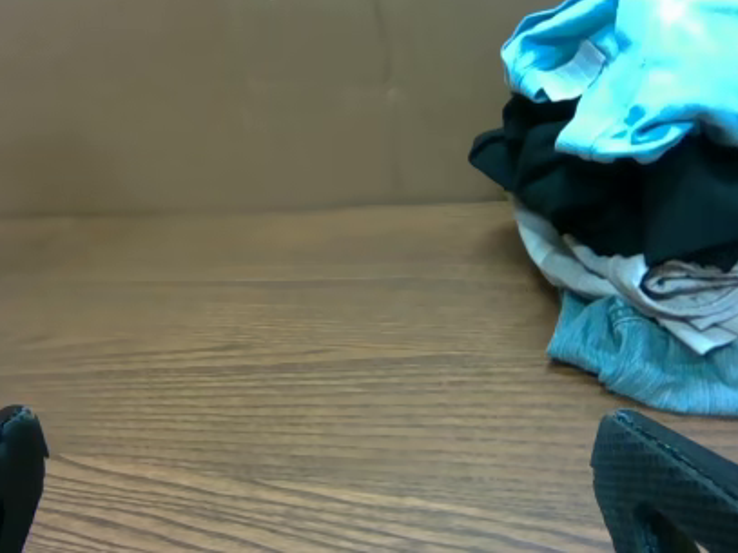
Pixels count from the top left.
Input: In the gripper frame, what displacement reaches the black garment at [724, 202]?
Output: Right 200 mm, down 39 mm and forward 197 mm.
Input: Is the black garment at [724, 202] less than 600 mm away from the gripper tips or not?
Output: Yes.
